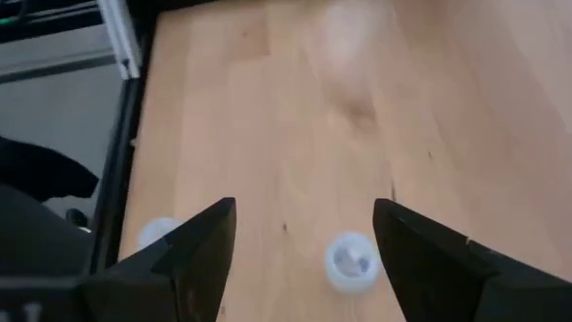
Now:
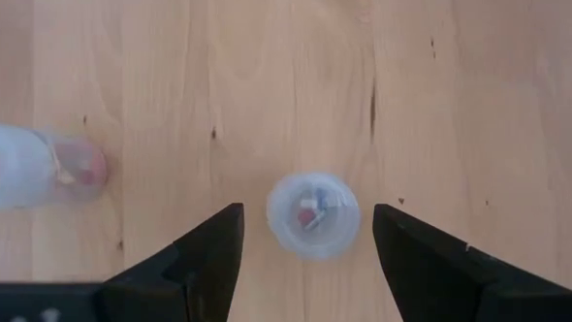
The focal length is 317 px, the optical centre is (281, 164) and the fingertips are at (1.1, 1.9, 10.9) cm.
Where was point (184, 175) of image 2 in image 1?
[266, 257]
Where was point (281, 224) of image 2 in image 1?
[331, 269]
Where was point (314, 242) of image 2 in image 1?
[353, 275]
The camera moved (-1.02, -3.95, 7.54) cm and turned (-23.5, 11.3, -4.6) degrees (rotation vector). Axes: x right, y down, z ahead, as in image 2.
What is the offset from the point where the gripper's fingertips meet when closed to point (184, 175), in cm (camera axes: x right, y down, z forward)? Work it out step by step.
Same point in image 1: (266, 257)
Lens distortion: small
With the camera's turn undone = (266, 257) rotated by (23.5, -11.3, 4.6) degrees = (200, 121)
Shift in y = 121 - 175 = -54 px
Pixels from centre = 121 - 164 = -43 px
Depth = (focal length * move down - pixels from centre * move ahead) / shift = (317 * (-3.95) - (-43) * 7.54) / (-54) = (-1252.15 - (-324.22)) / (-54) = -927.93 / (-54) = 17.2 cm
Right of the camera = (x - centre x) * depth / focal length = (184 - 281) * 17.2 / 317 = -5.3 cm
Down from the camera = (y - centre y) * depth / focal length = (175 - 164) * 17.2 / 317 = 0.6 cm
Offset = (right, down, depth) - fingertips = (-5.3, 0.6, 17.2) - (1.1, 1.9, 10.9) = (-6.4, -1.3, 6.3) cm
Between the fingers? no
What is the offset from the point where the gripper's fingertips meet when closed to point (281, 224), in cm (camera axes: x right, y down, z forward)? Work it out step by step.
Same point in image 1: (331, 269)
Lens distortion: small
With the camera's turn undone = (331, 269) rotated by (23.5, -11.3, 4.6) degrees = (263, 136)
Shift in y = 136 - 224 = -88 px
Pixels from centre = 136 - 164 = -28 px
Depth = (focal length * move down - pixels from centre * move ahead) / shift = (317 * (-3.95) - (-28) * 7.54) / (-88) = (-1252.15 - (-211.12)) / (-88) = -1041.03 / (-88) = 11.8 cm
Right of the camera = (x - centre x) * depth / focal length = (281 - 281) * 11.8 / 317 = 0.0 cm
Down from the camera = (y - centre y) * depth / focal length = (224 - 164) * 11.8 / 317 = 2.2 cm
Offset = (right, down, depth) - fingertips = (0.0, 2.2, 11.8) - (1.1, 1.9, 10.9) = (-1.1, 0.3, 0.9) cm
Between the fingers? maybe
